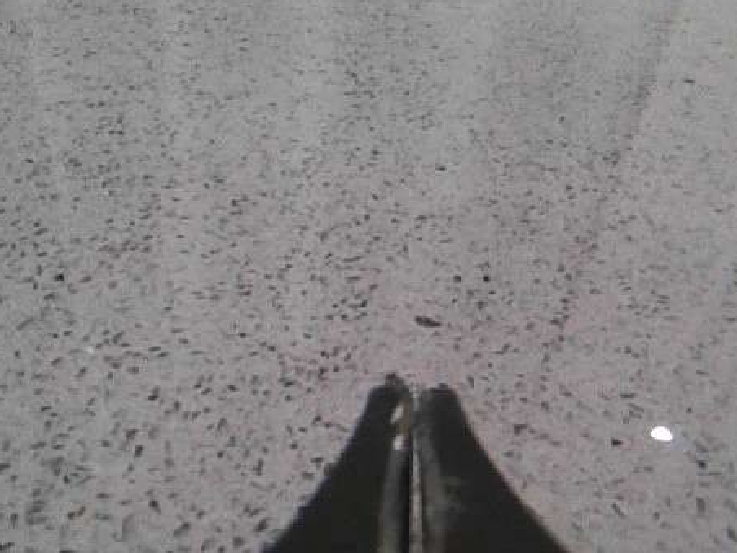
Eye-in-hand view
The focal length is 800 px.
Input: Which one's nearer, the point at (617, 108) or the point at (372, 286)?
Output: the point at (372, 286)
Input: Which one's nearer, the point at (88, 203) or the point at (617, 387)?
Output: the point at (617, 387)
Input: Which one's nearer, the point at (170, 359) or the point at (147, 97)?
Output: the point at (170, 359)
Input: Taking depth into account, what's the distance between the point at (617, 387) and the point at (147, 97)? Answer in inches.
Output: 6.6 inches
